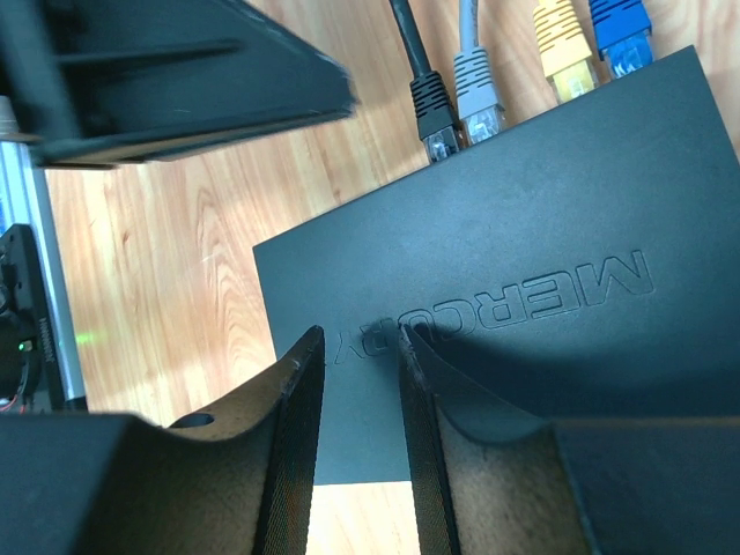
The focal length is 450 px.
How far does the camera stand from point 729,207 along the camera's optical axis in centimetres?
10.2

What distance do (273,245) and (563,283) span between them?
10.9 cm

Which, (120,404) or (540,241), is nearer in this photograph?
(540,241)

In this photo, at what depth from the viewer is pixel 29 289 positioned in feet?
1.109

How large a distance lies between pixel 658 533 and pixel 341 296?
13.6cm

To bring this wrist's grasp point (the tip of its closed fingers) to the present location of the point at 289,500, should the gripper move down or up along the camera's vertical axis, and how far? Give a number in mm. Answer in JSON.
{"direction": "down", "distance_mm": 19}

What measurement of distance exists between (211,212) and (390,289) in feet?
0.437

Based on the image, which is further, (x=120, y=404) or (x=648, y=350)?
(x=120, y=404)

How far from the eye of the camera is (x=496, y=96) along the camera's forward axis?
0.138 meters

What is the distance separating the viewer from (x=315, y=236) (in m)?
0.169

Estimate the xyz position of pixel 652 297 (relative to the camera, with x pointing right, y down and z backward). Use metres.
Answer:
(0.071, 0.005, -0.109)

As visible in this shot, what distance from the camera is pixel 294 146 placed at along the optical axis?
20.8 centimetres

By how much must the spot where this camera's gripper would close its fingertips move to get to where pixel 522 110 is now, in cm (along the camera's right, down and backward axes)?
(5.5, -7.7, -0.3)

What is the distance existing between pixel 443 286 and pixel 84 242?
284 millimetres

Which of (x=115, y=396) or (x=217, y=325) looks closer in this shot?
(x=217, y=325)

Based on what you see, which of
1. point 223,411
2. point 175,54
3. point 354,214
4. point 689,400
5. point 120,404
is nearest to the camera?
point 223,411

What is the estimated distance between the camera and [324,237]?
16.6cm

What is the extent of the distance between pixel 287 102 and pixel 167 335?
0.598 ft

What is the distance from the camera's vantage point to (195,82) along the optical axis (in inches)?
5.06

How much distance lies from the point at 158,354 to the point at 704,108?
0.276 m

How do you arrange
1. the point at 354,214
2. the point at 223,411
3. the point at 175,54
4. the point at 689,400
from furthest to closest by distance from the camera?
the point at 354,214, the point at 175,54, the point at 689,400, the point at 223,411

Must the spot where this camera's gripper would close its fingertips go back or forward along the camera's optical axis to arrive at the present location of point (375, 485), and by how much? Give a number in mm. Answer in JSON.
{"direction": "forward", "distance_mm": 37}

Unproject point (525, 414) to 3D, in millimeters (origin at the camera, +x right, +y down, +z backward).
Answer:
(28, 24, -78)

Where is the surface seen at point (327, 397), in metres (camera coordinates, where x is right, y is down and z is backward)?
(-0.014, 0.045, -0.165)

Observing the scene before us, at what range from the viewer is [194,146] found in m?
0.142

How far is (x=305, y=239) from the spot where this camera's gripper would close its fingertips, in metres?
0.046

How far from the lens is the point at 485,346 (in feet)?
0.436
